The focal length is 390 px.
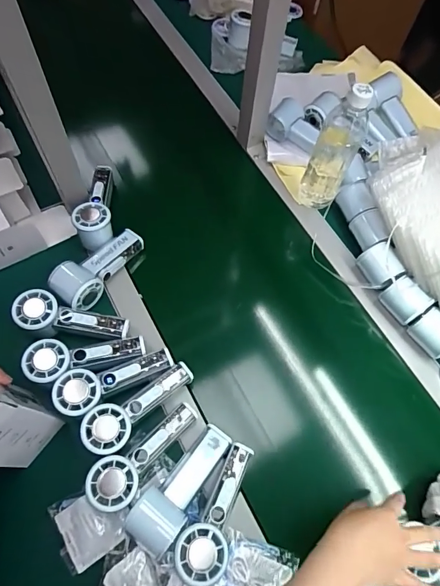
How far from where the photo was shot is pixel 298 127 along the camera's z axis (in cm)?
72.7

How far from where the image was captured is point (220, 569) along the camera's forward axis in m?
0.41

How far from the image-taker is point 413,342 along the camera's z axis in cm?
60.0

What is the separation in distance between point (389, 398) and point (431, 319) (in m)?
0.21

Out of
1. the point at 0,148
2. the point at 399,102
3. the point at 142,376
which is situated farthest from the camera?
the point at 399,102

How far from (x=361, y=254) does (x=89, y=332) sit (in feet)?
1.40

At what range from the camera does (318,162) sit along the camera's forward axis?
0.65 m

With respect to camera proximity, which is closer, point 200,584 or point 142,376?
point 200,584

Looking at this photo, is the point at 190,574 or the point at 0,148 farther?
the point at 0,148

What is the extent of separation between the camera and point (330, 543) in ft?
1.26

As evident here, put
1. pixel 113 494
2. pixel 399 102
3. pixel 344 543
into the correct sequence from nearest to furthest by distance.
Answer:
pixel 344 543, pixel 113 494, pixel 399 102

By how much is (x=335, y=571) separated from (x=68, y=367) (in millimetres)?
373

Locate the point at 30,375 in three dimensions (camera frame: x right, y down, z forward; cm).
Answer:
(-23.6, 10.3, 48.9)

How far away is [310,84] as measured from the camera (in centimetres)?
83.5

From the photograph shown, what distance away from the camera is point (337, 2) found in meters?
1.02

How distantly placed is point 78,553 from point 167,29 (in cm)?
98.3

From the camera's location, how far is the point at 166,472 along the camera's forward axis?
0.50 meters

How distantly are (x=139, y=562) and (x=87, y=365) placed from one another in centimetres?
24.1

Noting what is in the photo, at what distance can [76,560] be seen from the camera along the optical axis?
456 millimetres

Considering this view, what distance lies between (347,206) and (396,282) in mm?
158

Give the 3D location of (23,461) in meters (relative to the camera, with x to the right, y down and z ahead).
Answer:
(-0.240, 0.206, 0.480)

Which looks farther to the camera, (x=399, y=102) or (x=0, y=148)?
(x=399, y=102)

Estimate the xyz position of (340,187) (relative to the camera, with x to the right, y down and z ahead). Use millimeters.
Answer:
(204, -179, 663)
